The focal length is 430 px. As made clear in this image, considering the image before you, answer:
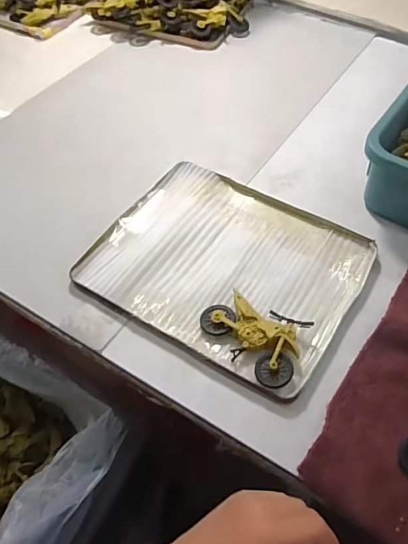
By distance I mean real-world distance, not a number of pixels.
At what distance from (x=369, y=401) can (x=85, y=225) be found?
44.3cm

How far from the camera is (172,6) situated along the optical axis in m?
0.82

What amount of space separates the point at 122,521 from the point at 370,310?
1.891ft

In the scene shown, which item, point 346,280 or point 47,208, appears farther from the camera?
point 47,208

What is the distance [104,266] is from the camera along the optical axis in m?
0.53

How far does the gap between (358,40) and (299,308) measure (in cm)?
61.5

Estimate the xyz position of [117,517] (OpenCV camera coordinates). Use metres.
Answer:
(-0.145, 0.422, 0.744)

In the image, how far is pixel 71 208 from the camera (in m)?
0.64

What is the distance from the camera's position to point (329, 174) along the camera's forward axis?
1.999 feet

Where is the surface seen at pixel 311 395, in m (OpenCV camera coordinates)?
(0.110, 0.125, 0.425)

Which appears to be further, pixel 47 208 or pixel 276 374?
pixel 47 208

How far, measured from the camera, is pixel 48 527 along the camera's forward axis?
1.494 feet

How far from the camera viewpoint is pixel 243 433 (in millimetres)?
411

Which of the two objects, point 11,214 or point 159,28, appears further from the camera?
point 159,28

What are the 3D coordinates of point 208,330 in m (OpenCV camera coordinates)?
(0.007, 0.064, 0.467)

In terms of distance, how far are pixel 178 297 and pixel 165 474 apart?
44.5 centimetres

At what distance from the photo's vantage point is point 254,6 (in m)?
0.89

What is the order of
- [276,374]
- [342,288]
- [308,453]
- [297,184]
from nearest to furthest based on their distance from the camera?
[308,453] → [276,374] → [342,288] → [297,184]

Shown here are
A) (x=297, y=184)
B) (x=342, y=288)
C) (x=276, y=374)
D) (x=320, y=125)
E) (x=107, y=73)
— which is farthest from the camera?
(x=107, y=73)

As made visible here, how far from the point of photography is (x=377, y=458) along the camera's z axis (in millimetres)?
382

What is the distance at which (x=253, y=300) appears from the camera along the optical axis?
1.600 feet

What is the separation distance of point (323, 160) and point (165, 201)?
23.8 centimetres

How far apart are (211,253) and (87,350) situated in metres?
0.18
